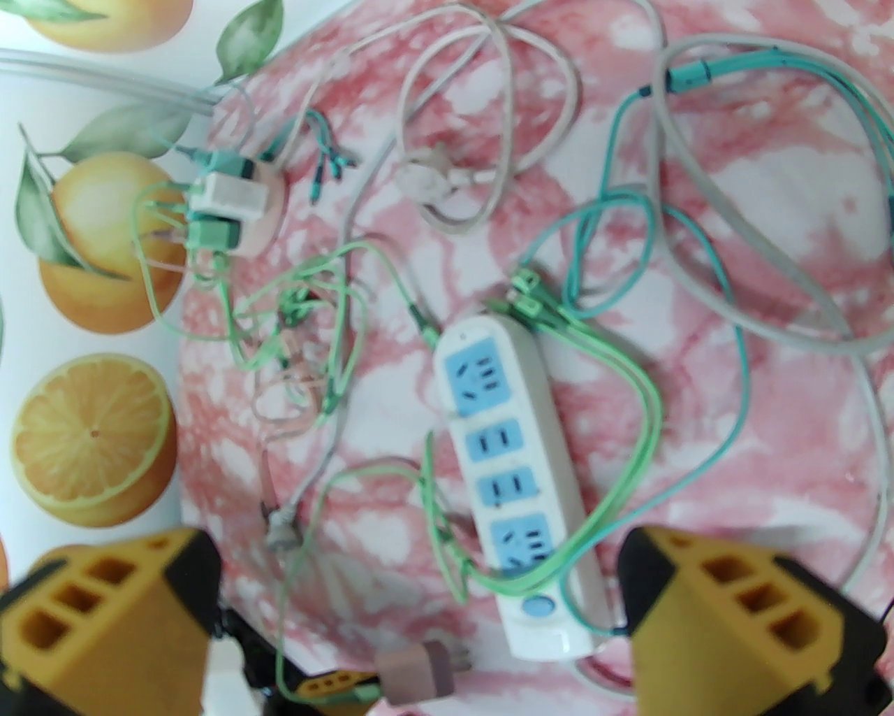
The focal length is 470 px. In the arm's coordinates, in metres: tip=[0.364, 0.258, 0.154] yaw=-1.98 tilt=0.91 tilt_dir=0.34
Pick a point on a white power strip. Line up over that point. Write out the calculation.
White power strip: at (507, 436)
Where the gripper would land: (620, 478)
Gap right in the picture ≈ -0.055 m
Gap up in the picture ≈ 0.020 m
Picture right, in the arm's axes = (cos(yaw), sin(yaw)) = (cos(-1.98), sin(-1.98)) = (-0.398, -0.917)
Picture up, in the arm's axes = (-sin(yaw), cos(yaw)) = (0.917, -0.398)
Move = gap right × picture right + gap up × picture up = -0.055 × (-0.398, -0.917) + 0.020 × (0.917, -0.398) = (0.040, 0.042) m
Target = tip + move = (0.364, 0.258) + (0.040, 0.042) = (0.404, 0.300) m
Distance to move = √(0.040² + 0.042²) = 0.058 m
Already lined up (within 0.02 m)? 0.058 ≥ 0.02, so no
